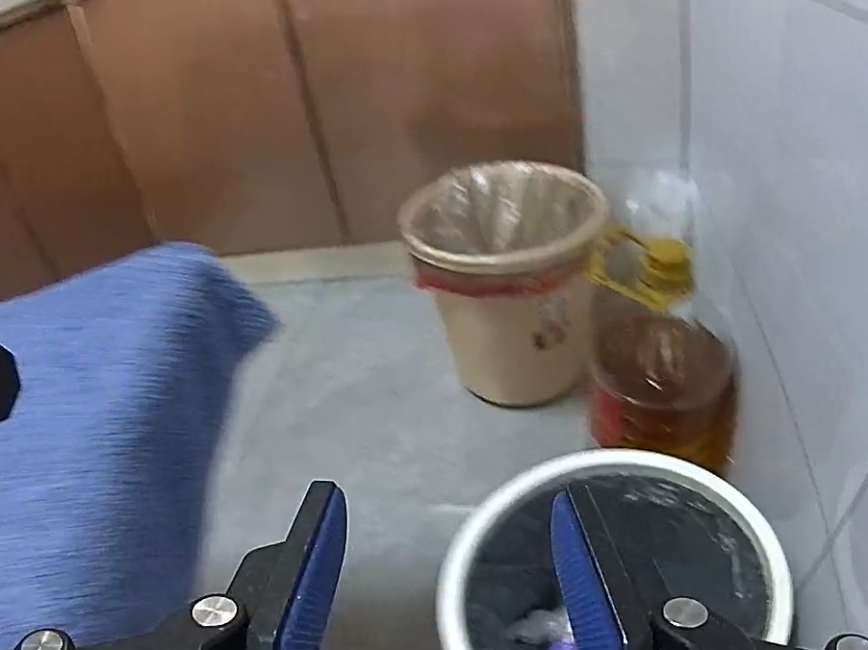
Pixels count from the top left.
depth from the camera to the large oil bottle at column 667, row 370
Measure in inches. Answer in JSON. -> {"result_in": 22.5}
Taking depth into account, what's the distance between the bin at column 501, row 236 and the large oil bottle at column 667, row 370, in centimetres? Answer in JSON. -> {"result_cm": 39.8}
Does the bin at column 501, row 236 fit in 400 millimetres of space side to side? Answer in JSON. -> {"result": true}
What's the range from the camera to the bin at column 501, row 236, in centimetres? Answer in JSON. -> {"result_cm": 89.0}
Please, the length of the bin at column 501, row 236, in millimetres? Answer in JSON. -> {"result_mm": 359}
